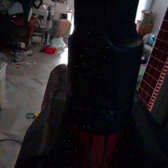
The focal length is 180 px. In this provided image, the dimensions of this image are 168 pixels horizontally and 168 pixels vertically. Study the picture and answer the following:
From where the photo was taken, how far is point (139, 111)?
0.068 meters

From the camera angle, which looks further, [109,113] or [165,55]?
[165,55]

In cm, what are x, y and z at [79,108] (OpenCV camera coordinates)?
(-0.2, 0.8, 6.0)

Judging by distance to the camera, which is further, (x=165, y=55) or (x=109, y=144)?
(x=165, y=55)

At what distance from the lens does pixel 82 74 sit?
0.057 metres

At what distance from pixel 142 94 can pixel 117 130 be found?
3.471 feet

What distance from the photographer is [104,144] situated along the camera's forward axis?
64 millimetres

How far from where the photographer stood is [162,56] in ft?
3.023

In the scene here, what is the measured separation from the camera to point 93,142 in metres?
0.063

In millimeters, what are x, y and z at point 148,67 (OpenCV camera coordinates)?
(365, -96, 1043)

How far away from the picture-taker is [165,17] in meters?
0.938

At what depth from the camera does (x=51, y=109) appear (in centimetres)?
6.6

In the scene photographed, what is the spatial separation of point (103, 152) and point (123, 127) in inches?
0.46

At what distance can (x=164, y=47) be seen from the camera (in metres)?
0.921
